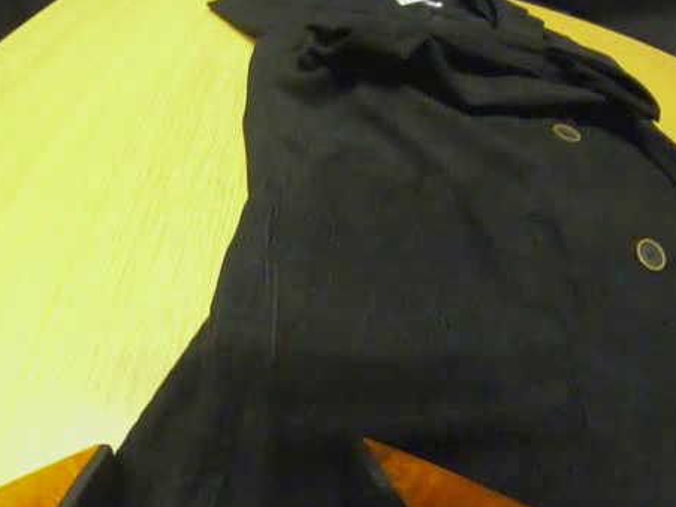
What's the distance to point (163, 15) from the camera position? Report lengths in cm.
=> The depth is 35.8 centimeters.
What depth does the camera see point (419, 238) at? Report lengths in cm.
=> Its depth is about 21.3 centimeters.
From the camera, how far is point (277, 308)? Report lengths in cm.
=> Somewhere near 17.7 centimeters.
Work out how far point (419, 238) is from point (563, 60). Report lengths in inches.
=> Estimated: 9.6 inches.
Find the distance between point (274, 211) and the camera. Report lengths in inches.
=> Estimated at 8.3 inches.
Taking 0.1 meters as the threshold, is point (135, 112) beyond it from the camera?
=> yes
